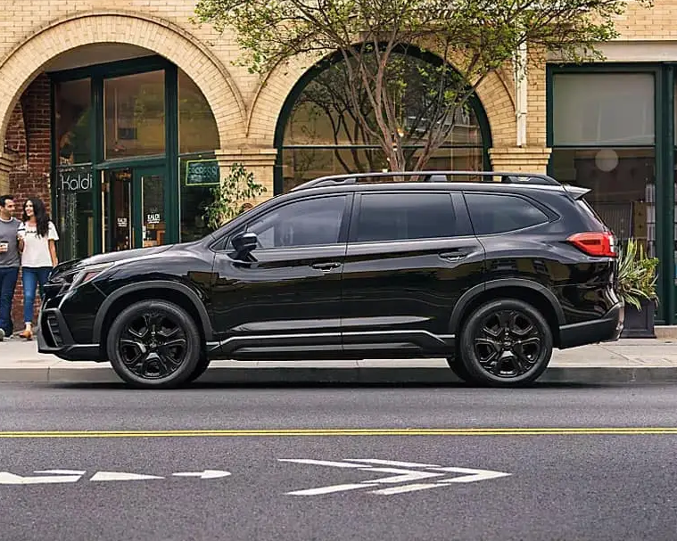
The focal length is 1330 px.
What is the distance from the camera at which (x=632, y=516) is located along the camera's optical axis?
5829 mm

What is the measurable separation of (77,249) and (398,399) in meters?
10.4

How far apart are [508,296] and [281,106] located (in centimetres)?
676

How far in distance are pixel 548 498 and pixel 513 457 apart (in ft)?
4.06

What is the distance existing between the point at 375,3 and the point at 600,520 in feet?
33.4

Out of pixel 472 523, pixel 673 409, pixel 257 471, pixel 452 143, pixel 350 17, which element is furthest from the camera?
pixel 452 143

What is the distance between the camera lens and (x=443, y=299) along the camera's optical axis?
11655 millimetres

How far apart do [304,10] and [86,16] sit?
157 inches

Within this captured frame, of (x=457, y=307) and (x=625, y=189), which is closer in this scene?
(x=457, y=307)

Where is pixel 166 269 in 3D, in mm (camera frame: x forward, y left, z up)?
(11619, 1509, 8)

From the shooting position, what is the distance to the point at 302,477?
6.82 metres

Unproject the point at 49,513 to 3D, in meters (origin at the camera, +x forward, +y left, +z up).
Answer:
(5.92, 1.29, -1.09)

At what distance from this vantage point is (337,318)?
1165cm

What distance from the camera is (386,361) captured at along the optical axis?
13.9 m

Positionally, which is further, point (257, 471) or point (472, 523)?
point (257, 471)

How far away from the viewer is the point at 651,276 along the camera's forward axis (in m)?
16.3

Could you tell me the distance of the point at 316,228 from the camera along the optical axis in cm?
1188

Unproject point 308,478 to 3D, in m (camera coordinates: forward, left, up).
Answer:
(6.79, 0.16, -1.06)

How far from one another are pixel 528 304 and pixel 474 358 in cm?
70

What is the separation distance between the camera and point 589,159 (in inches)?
712

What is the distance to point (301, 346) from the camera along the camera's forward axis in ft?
38.2

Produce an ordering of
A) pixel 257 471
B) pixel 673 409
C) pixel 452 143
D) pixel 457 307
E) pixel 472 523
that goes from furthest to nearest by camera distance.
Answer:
1. pixel 452 143
2. pixel 457 307
3. pixel 673 409
4. pixel 257 471
5. pixel 472 523
